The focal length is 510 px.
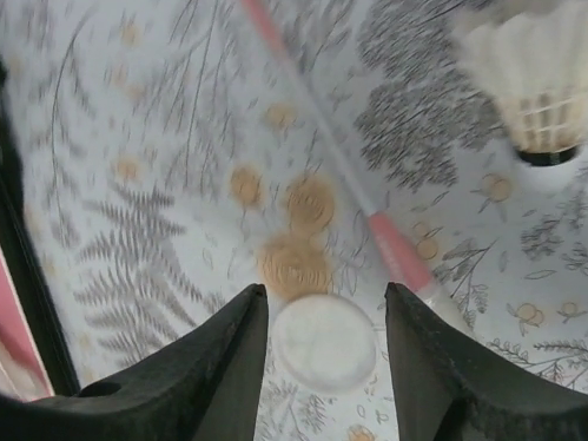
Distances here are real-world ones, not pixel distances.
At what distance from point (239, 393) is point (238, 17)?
0.699 ft

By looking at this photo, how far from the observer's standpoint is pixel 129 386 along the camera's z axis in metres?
0.08

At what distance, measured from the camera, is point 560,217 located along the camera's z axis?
234mm

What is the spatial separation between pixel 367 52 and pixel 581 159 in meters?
0.11

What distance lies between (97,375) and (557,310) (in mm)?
318

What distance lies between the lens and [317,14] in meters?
0.25

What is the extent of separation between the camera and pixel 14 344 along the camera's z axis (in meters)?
0.38

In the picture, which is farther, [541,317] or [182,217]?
[182,217]

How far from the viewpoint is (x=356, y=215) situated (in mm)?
272

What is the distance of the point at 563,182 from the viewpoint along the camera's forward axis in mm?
229

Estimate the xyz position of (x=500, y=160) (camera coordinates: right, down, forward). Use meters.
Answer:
(0.098, -0.028, 0.237)

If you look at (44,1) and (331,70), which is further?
(44,1)

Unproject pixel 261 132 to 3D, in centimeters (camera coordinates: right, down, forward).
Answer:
(-1.7, -4.7, 28.0)

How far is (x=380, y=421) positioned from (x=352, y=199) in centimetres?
13.9

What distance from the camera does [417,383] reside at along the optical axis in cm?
9.8

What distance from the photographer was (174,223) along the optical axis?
0.32 meters

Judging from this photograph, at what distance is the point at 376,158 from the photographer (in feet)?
0.85

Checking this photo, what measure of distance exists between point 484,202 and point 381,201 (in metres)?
0.05

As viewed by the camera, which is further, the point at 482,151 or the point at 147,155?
the point at 147,155

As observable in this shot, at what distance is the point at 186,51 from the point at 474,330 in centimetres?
21.6

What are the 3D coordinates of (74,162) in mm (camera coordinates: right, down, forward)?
(-138, -37, 333)

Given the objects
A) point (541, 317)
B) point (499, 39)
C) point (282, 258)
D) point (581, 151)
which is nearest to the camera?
point (499, 39)

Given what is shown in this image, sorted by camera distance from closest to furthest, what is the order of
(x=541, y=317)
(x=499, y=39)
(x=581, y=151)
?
(x=499, y=39) < (x=581, y=151) < (x=541, y=317)
